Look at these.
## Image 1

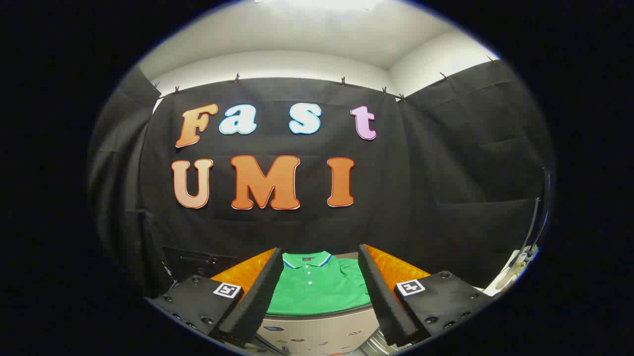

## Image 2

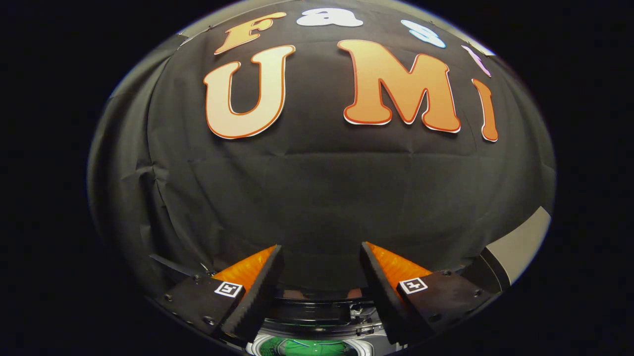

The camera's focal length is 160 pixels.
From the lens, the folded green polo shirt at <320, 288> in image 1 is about 29.3 cm away.
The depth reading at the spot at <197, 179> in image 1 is 74.7 cm.
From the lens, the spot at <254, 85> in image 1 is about 89.4 cm away.
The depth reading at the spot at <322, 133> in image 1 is 95.9 cm.
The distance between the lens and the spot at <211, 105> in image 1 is 80.2 cm.
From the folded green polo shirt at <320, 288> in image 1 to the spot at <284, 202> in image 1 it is 62.6 cm.
